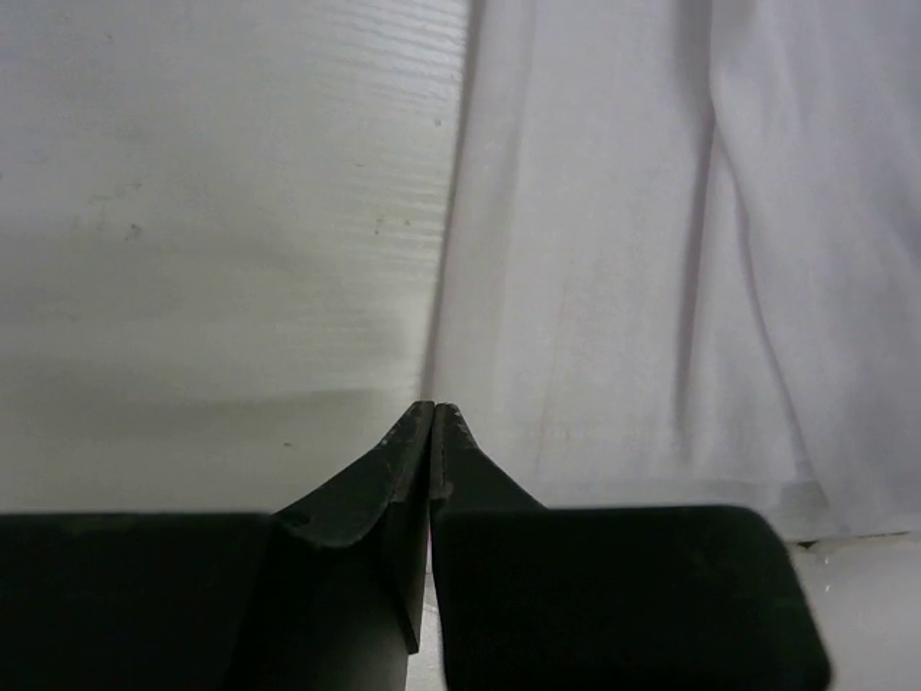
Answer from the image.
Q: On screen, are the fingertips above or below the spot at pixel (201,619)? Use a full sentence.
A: The fingertips appear above the spot at pixel (201,619) in the photo.
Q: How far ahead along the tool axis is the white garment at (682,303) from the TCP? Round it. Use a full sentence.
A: The remaining forward travel before the fingers are even with the white garment at (682,303) is 6 centimeters.
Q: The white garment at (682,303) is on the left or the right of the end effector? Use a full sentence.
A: Aligning the TCP with the white garment at (682,303) requires a shift to the right.
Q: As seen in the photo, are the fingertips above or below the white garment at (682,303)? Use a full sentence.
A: In the photo, the fingertips are below the white garment at (682,303).
